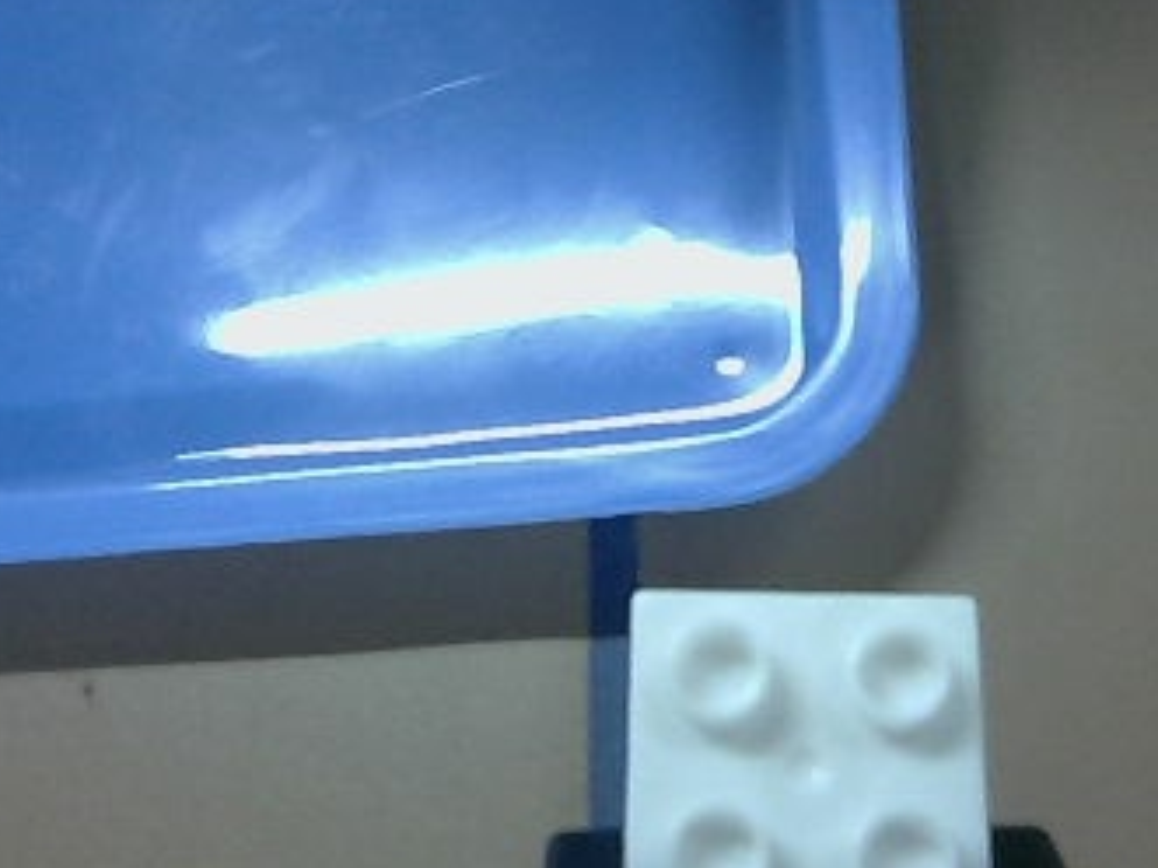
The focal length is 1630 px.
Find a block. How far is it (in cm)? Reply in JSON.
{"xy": [806, 810], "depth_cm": 14.1}
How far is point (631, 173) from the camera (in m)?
0.34
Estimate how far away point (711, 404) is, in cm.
31.3
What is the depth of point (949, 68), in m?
0.33
